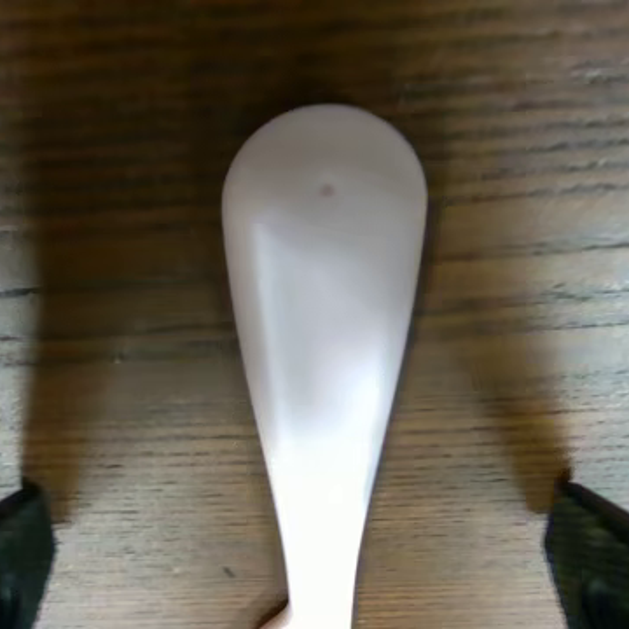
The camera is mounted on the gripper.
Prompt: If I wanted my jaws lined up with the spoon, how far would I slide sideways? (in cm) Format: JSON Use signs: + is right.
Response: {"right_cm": 0.3}

